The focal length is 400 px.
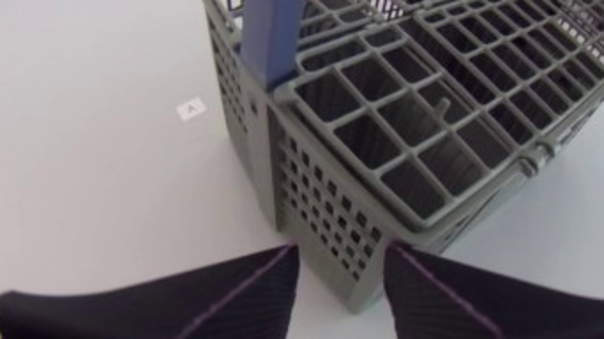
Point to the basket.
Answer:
(394, 128)

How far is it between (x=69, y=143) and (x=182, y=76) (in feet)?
0.33

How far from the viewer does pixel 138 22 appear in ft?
1.06

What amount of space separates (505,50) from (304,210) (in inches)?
4.40

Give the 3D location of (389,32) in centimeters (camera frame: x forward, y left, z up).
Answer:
(14.9, -3.4, 5.4)

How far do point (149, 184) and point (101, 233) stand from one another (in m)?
0.04

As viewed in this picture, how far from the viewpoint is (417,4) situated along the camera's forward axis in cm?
15.8

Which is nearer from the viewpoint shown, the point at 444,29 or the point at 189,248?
the point at 444,29

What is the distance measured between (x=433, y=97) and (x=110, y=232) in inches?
7.71

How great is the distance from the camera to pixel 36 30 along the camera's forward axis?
32.1cm

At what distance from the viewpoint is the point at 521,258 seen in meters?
0.22

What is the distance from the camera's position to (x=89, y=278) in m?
0.21

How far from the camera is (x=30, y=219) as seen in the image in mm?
221

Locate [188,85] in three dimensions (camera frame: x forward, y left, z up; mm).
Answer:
(284, 85, 61)

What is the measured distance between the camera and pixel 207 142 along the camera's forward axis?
25.9 cm

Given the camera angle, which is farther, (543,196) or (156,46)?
(156,46)

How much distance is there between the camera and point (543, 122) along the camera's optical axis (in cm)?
12.9

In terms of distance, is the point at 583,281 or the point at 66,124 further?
the point at 66,124
